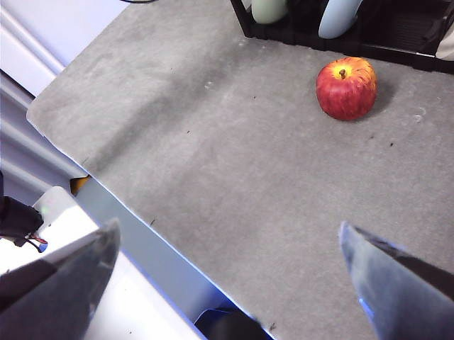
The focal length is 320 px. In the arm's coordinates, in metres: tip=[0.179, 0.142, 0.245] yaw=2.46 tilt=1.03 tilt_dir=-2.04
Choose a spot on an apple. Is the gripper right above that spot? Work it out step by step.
Apple: pixel (347, 88)
Where the gripper would land: (308, 328)
Offset right in the picture ≈ 0.086 m
Offset up in the picture ≈ 0.237 m
Picture right, in the arm's axes = (cos(yaw), sin(yaw)) = (cos(2.46), sin(2.46)) = (-0.777, 0.630)
Picture up, in the arm's axes = (-sin(yaw), cos(yaw)) = (-0.630, -0.777)
Move = offset right × picture right + offset up × picture up = 0.086 × (-0.777, 0.630) + 0.237 × (-0.630, -0.777) = (-0.216, -0.130) m
New position = tip + move = (0.179, 0.142) + (-0.216, -0.130) = (-0.037, 0.012) m
Length of the move = √((-0.216)² + (-0.130)²) = 0.252 m
Lined up (within 0.02 m)? 0.252 ≥ 0.02, so no
